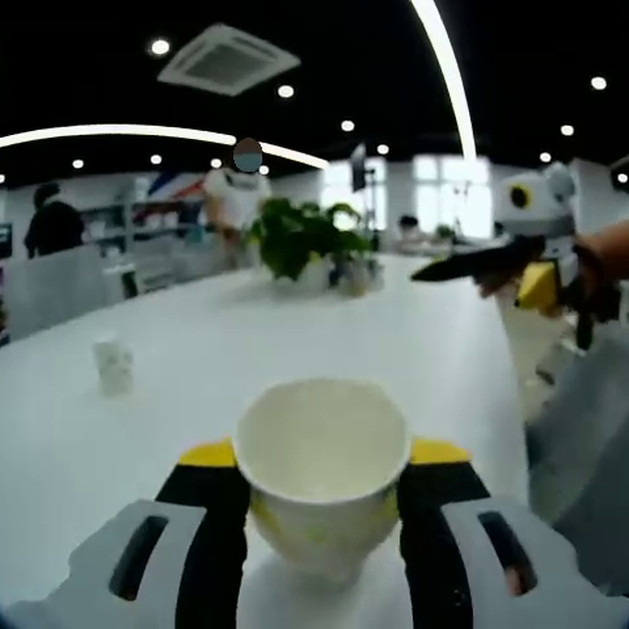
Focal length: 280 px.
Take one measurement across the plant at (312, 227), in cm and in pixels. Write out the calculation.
Real span ≈ 30.0 cm
Endpoints: (260, 249), (353, 210)
Apparent span = √((353 − 260)² + (249 − 210)²) = 101 px
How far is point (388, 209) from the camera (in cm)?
529.5
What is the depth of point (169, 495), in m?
0.065
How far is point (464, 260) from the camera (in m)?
0.264
